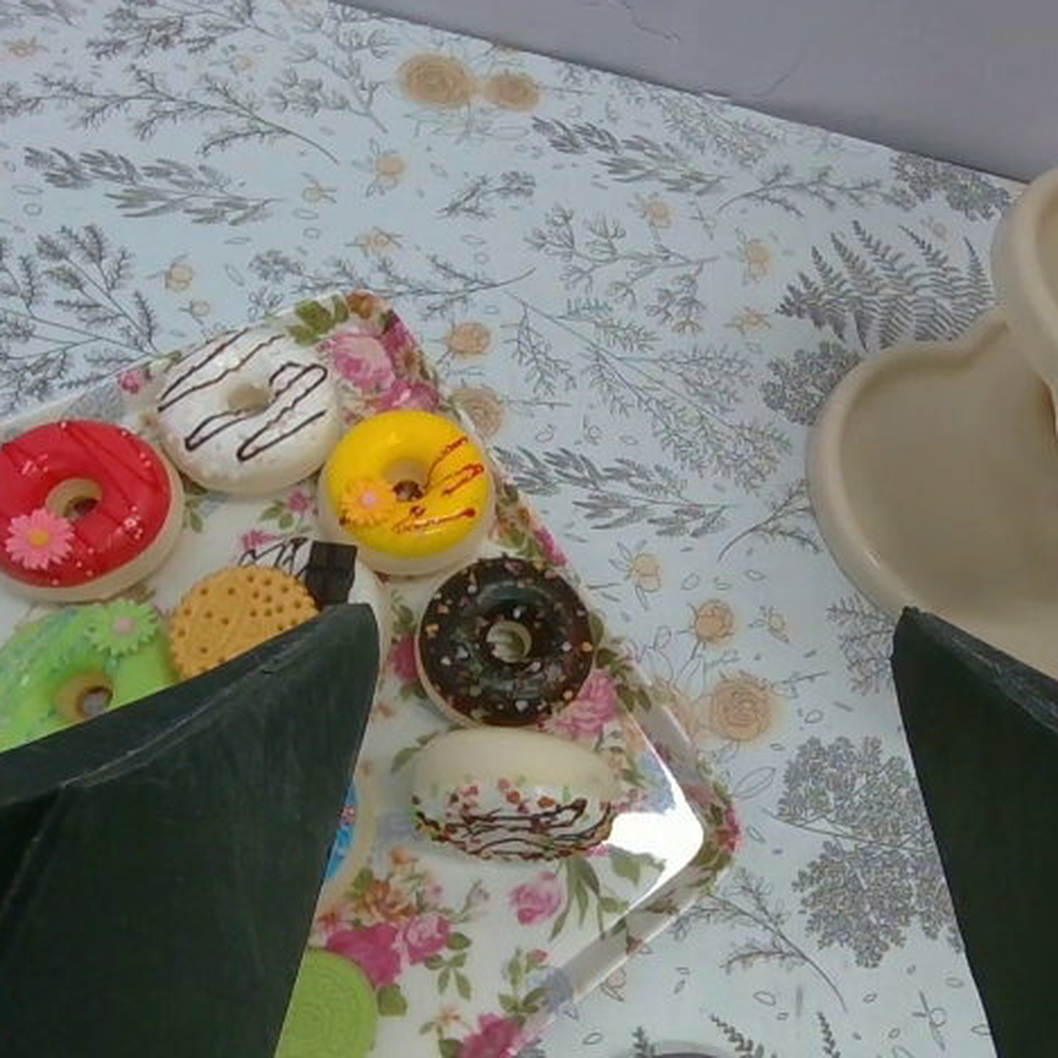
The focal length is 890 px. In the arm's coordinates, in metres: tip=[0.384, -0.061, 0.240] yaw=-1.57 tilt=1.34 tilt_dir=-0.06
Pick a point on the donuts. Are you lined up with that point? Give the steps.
Donuts: at (405, 482)
Going straight down, the gripper lands at: (520, 778)
Gap right in the picture ~ -0.048 m
Gap up in the picture ~ 0.119 m
Picture right, in the arm's axes = (cos(yaw), sin(yaw)) = (cos(-1.57), sin(-1.57)) = (0.001, -1.000)
Picture up, in the arm's axes = (-sin(yaw), cos(yaw)) = (1.000, 0.001)
Move = gap right * picture right + gap up * picture up = -0.048 * (0.001, -1.000) + 0.119 * (1.000, 0.001) = (0.119, 0.048) m
Goal = tip + move = (0.384, -0.061) + (0.119, 0.048) = (0.503, -0.013) m
Distance to move = sqrt(0.119**2 + 0.048**2) = 0.128 m
Lined up (within 0.02 m)? 0.128 >= 0.02, so no
